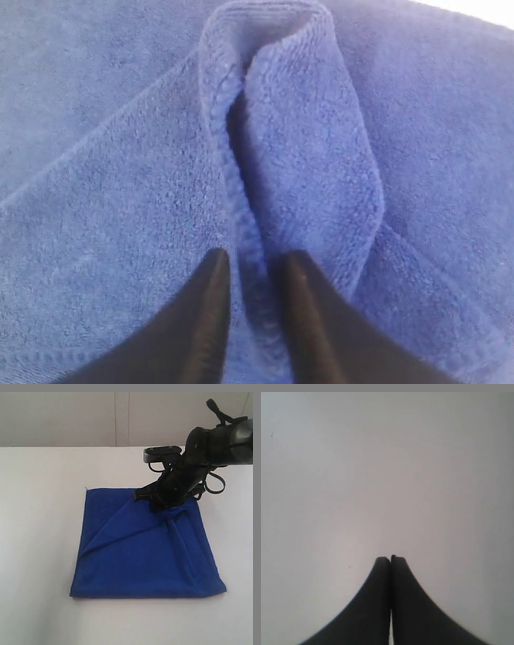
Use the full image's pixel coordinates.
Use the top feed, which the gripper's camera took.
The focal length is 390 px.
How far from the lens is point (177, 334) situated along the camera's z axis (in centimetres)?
7.3

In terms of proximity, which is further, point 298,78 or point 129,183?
point 129,183

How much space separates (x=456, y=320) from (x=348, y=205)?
0.058 m

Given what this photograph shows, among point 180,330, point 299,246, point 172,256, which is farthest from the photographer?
point 172,256

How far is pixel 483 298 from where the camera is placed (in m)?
0.141

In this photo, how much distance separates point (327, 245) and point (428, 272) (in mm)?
44

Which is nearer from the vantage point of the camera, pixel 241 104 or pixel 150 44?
pixel 241 104

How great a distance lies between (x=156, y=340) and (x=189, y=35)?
0.418 ft

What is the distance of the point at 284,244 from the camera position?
12.2 cm

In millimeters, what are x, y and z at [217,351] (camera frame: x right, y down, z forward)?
(-9, 42, 94)

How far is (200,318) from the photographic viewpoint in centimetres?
7.9

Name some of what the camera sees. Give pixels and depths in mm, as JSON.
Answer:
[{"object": "towel", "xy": [104, 199], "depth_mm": 162}]

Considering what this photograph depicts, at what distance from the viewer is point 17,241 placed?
0.542ft

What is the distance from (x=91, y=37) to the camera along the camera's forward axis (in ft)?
0.556

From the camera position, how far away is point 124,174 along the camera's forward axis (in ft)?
0.529

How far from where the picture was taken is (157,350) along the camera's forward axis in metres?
0.068

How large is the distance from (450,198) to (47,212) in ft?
0.518

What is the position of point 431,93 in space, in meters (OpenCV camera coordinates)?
(0.065, -0.031, 0.148)
